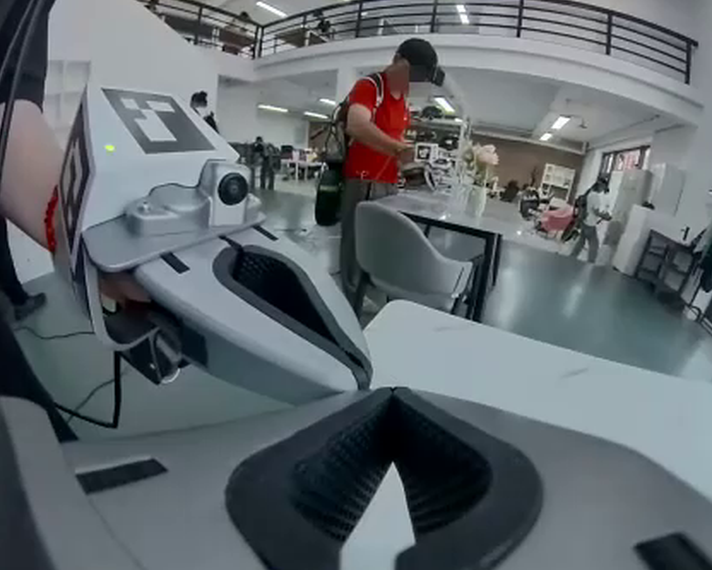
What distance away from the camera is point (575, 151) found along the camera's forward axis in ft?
11.407

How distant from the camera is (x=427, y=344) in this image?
0.939 ft

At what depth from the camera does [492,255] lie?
3.054ft

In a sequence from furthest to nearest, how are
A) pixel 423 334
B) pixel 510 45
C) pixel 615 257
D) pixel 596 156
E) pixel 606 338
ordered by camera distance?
pixel 596 156
pixel 615 257
pixel 510 45
pixel 606 338
pixel 423 334

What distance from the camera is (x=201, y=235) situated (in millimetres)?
124

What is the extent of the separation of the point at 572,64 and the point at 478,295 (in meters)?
3.739

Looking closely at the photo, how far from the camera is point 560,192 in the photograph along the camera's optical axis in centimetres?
383.2

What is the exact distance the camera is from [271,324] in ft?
0.343

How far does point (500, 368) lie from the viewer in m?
0.251

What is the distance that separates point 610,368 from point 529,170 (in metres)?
5.345

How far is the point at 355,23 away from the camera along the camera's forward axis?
3.316 m

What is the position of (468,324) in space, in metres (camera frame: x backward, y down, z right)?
(-0.320, 0.054, 0.146)

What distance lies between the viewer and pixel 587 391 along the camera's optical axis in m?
0.209

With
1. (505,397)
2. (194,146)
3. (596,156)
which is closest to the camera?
(194,146)

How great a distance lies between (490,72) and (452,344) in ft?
13.762

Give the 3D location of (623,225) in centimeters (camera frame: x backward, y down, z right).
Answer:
(-275.5, -88.4, 422.0)

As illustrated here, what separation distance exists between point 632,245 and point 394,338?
14.354 ft

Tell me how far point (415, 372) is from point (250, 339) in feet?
0.642

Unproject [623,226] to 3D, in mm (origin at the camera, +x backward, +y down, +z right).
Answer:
(-2750, -853, 4206)

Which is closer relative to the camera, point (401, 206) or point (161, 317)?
point (161, 317)

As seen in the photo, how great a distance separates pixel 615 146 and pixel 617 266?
2.666 m

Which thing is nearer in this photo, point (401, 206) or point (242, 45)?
point (401, 206)

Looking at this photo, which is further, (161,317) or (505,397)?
(505,397)
